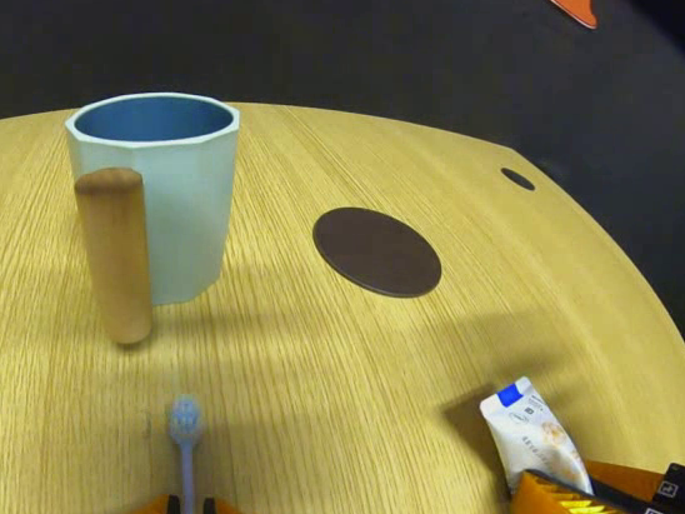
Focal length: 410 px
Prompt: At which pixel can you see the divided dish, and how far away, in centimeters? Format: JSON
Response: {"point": null, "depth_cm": null}

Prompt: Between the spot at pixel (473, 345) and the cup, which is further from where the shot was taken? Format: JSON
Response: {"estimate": "spot at pixel (473, 345)"}

